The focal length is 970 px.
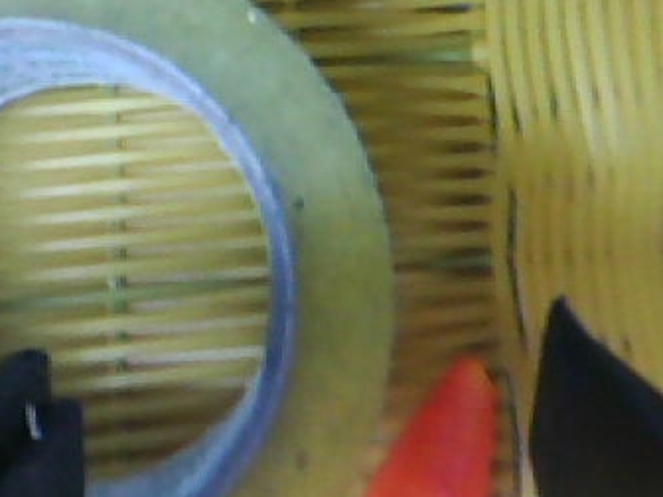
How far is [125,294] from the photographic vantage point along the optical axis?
0.19 metres

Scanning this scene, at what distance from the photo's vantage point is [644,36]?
0.15 metres

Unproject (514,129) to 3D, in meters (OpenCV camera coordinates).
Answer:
(0.034, -0.023, 0.184)

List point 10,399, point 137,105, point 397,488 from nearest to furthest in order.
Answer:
1. point 10,399
2. point 397,488
3. point 137,105

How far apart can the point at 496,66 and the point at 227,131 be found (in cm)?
6.7

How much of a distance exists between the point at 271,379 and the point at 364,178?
3.2 cm

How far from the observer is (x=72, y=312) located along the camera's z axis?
19.3 centimetres

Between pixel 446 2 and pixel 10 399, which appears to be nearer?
pixel 10 399

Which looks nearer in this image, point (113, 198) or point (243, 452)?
point (243, 452)

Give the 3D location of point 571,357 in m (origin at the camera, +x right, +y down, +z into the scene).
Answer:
(0.026, 0.012, 0.108)

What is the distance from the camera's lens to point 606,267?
164 mm

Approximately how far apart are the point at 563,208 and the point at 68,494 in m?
0.10

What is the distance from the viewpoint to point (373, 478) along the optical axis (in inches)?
6.92

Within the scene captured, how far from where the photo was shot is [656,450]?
0.09 meters

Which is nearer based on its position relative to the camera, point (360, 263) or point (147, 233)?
point (360, 263)

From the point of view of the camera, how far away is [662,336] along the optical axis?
0.507 feet

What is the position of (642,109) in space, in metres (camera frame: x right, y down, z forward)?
(0.048, -0.022, 0.153)

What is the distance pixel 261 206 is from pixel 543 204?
0.06 metres

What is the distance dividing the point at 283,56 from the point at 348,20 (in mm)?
55

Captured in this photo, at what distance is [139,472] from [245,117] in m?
0.08

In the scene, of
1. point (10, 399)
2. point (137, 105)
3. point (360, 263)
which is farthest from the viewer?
point (137, 105)

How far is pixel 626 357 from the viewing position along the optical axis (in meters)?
0.16

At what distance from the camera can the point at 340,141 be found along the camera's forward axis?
142 millimetres
